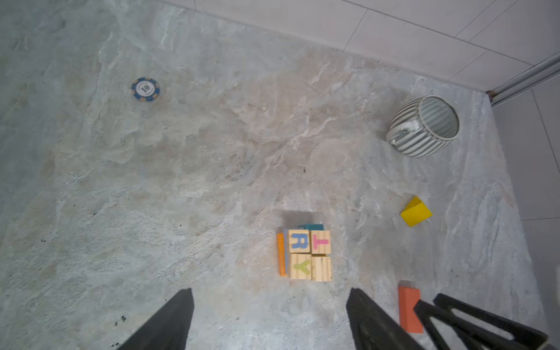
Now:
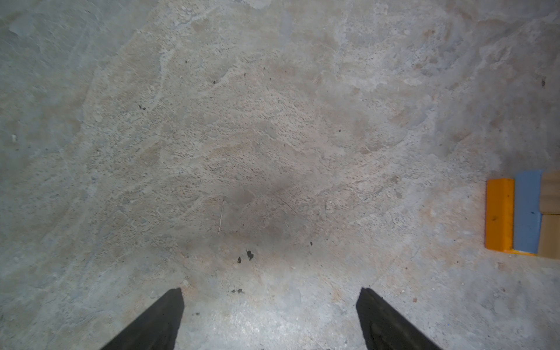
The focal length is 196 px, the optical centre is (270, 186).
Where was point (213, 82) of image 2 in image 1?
[94, 214]
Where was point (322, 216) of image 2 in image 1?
[172, 281]
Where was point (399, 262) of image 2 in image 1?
[225, 297]
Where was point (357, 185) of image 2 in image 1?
[194, 256]
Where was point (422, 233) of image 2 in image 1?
[239, 275]
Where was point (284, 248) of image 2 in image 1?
[147, 308]
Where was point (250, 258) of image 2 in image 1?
[124, 320]
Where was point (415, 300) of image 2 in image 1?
[237, 318]
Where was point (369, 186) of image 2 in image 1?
[202, 254]
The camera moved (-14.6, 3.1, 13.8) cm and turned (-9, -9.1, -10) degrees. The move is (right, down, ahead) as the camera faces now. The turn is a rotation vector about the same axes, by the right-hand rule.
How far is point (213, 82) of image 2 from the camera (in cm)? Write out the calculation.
Same point in image 1: (94, 214)
Lens distortion: small, but non-square pixels can throw off triangulation
Estimated depth ≈ 16.0 cm
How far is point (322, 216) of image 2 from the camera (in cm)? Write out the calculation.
Same point in image 1: (172, 281)
Lens distortion: small, but non-square pixels can throw off triangulation
Estimated depth ≈ 16.1 cm
